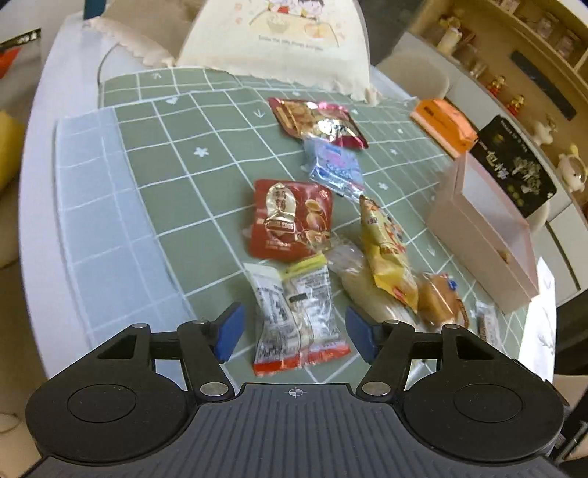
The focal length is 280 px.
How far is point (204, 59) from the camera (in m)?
0.327
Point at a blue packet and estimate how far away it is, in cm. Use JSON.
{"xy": [336, 167], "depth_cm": 28.6}
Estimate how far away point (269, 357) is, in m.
0.167
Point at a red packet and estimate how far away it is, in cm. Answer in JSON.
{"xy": [290, 219], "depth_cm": 22.1}
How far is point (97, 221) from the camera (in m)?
0.169
